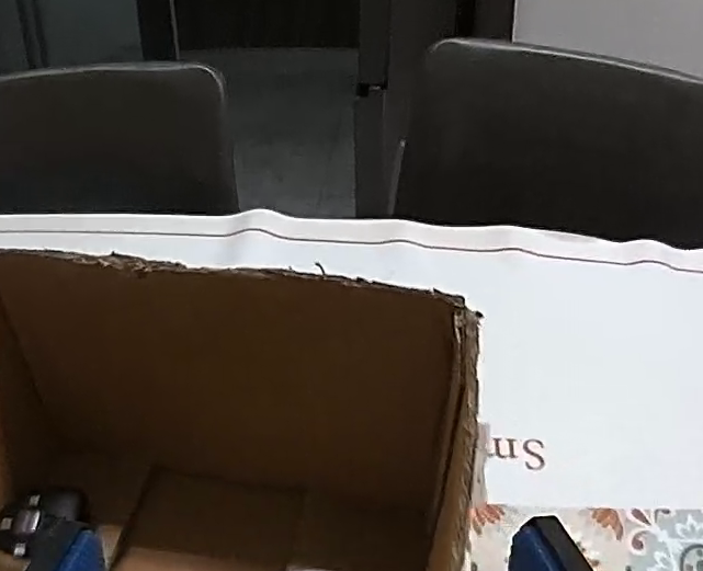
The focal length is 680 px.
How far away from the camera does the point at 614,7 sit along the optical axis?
119.7 centimetres

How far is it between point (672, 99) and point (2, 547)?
0.749m

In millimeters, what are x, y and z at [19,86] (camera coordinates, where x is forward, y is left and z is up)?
(654, 357, 227)

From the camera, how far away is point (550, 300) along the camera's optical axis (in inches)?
20.06

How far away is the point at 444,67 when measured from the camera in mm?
720

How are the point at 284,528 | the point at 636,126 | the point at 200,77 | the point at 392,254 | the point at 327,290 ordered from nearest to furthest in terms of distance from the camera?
the point at 327,290
the point at 284,528
the point at 392,254
the point at 200,77
the point at 636,126

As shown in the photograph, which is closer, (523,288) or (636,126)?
(523,288)

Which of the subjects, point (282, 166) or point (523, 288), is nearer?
point (523, 288)

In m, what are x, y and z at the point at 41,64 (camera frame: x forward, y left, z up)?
(1.482, 0.750, 0.564)

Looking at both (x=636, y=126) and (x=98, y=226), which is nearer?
(x=98, y=226)

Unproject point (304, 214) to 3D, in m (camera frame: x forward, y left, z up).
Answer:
(1.991, 0.138, 0.211)

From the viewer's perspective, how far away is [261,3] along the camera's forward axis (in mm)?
3107

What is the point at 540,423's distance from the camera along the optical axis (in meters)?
0.407

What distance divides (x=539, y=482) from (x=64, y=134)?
57.0 centimetres

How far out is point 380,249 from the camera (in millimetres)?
562

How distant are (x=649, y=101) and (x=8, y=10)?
1.428 metres

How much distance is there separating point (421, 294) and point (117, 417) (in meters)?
0.183

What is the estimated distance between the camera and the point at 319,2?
309.4cm

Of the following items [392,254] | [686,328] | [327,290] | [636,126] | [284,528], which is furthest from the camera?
[636,126]

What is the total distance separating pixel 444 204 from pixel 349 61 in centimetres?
258.4

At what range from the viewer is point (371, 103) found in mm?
1665

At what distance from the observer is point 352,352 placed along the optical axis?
28.3 cm

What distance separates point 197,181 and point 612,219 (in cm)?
44.9
